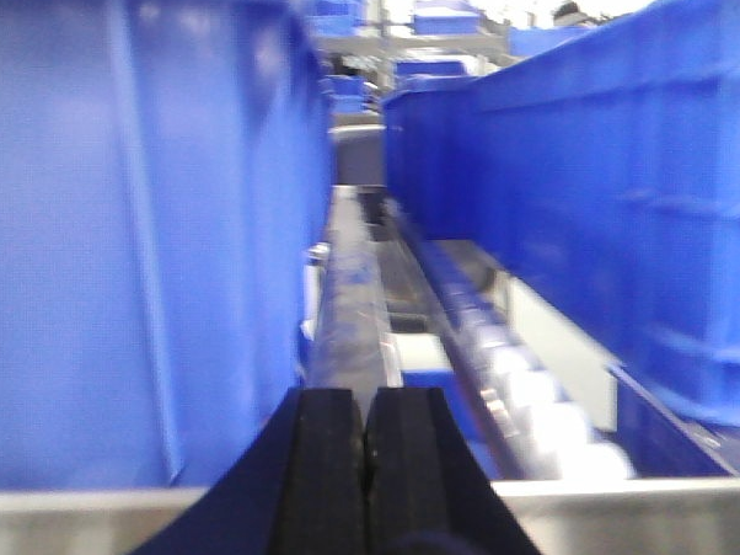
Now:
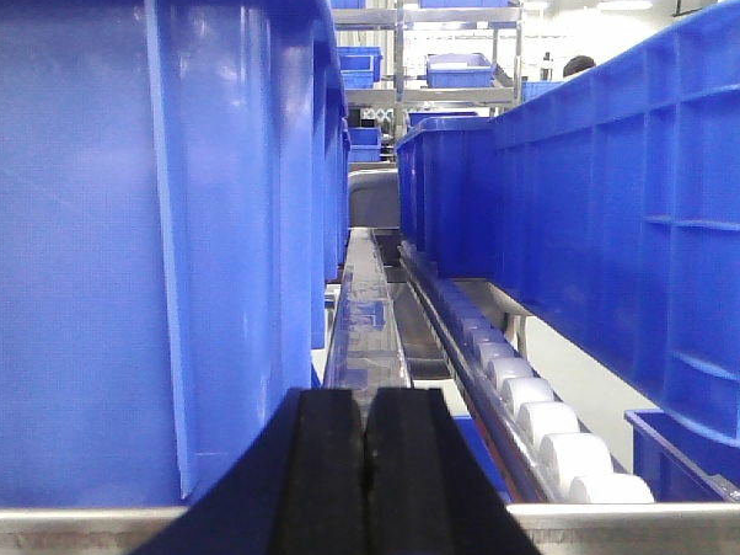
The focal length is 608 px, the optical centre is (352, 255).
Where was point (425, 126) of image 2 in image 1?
[410, 86]
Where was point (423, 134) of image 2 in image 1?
[408, 95]
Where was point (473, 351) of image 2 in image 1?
[458, 317]
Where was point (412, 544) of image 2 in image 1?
on the gripper
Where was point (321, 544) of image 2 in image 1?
on the gripper
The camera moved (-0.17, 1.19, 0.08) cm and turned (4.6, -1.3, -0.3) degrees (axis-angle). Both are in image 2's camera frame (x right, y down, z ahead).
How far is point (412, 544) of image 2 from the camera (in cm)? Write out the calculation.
In image 1: it moves with the camera, so can't triangulate
Depth: about 6.8 cm
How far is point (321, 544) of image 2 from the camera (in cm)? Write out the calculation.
In image 1: it moves with the camera, so can't triangulate
Depth: about 6.8 cm
